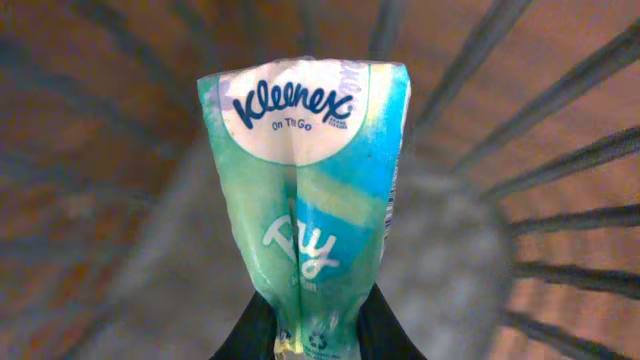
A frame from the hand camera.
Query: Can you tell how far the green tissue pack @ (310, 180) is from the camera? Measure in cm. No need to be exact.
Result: 7cm, roughly.
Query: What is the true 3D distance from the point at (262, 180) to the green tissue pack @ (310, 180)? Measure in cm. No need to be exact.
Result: roughly 1cm
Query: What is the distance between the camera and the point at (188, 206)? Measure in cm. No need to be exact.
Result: 23cm, roughly.
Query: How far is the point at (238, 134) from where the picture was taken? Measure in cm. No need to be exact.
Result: 7cm, roughly.
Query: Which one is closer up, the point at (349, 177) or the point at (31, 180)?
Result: The point at (349, 177) is in front.
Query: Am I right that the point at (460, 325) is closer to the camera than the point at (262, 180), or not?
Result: No.
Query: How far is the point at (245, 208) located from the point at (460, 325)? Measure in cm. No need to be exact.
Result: Estimated: 19cm.
